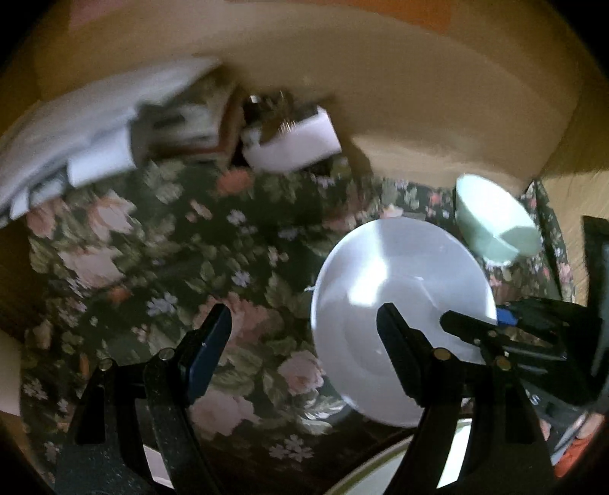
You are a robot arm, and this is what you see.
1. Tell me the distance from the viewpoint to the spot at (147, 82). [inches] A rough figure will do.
4 in
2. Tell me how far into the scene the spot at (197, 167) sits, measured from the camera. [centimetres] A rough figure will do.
12 cm
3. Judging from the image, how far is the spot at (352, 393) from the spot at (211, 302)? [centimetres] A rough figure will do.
12 cm
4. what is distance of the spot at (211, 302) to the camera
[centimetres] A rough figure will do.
17 cm
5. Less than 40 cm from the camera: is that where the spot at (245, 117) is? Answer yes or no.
yes
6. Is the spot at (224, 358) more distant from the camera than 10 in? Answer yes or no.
no
